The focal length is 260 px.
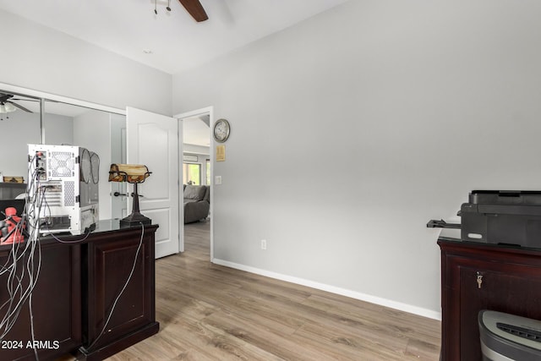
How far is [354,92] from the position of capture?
251 cm

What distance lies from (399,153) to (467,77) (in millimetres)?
732

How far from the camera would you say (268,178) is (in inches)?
123

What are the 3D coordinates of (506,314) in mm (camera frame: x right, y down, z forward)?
(1018, 576, 1130)

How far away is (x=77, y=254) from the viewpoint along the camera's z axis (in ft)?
5.32

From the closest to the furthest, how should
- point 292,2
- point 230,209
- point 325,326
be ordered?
point 325,326
point 292,2
point 230,209

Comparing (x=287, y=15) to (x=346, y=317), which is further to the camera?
(x=287, y=15)

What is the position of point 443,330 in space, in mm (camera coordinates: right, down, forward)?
(850, 739, 1288)

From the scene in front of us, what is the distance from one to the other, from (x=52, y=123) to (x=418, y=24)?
387 cm

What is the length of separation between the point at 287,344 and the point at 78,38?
3916 mm

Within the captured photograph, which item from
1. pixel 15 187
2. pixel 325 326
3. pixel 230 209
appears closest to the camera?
pixel 15 187

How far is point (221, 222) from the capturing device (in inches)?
141

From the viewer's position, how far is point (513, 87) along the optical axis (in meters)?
1.87

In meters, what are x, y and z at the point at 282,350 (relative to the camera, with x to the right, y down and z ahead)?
(0.08, 1.14, 1.76)

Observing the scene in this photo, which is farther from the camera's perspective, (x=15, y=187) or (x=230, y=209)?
(x=230, y=209)

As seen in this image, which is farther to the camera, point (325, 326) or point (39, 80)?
point (39, 80)

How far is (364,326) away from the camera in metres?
2.04

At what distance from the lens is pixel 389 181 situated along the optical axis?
235cm

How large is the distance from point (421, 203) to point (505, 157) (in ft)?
2.10

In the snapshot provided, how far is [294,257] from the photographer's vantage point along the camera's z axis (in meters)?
2.93

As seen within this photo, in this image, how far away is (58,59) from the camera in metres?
2.96

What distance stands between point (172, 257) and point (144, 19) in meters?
3.06

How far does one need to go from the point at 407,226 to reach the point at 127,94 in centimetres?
379
